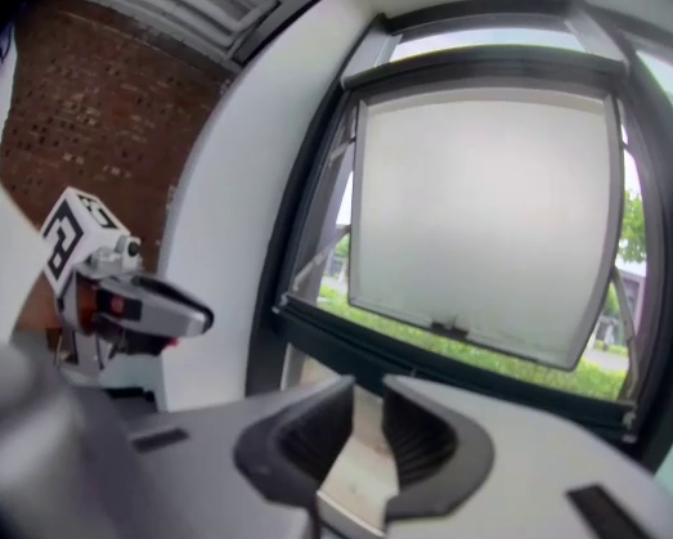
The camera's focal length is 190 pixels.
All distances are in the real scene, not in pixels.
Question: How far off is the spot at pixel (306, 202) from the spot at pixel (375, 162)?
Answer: around 30.6 cm

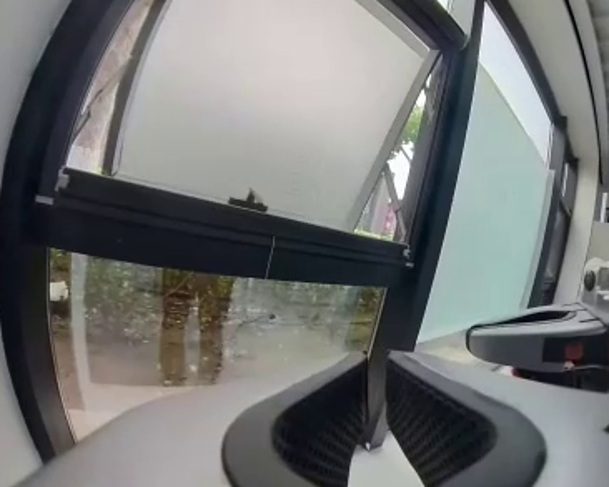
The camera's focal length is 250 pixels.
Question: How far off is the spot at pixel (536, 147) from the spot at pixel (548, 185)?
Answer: around 49.8 cm

